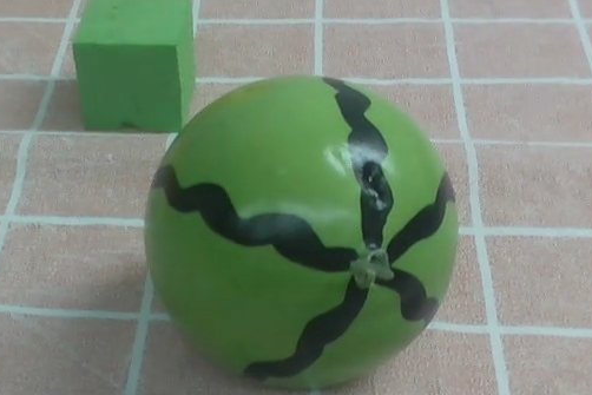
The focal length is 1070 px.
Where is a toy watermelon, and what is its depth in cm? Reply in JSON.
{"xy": [302, 206], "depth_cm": 23.1}
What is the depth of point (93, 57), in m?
0.356
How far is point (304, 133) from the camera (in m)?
0.235
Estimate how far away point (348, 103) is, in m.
0.244
